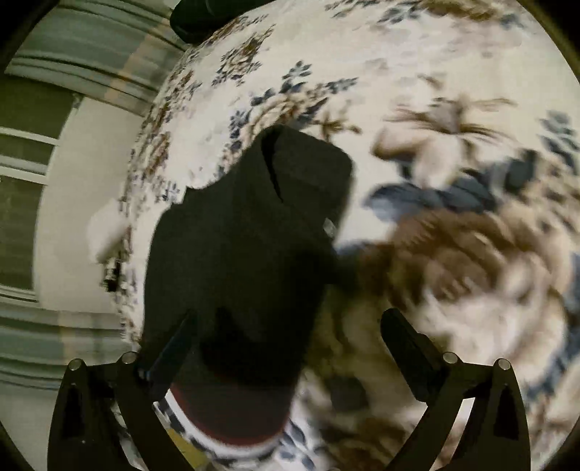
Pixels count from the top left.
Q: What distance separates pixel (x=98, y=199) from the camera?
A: 0.946 m
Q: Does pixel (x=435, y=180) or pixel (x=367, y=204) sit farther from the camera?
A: pixel (x=367, y=204)
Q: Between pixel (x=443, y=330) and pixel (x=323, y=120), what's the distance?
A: 0.263 m
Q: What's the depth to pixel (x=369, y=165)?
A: 0.207 m
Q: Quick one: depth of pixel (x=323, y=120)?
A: 0.247 m
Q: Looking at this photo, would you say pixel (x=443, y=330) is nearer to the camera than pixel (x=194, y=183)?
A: yes
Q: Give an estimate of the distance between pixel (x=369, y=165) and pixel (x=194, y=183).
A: 0.342 m
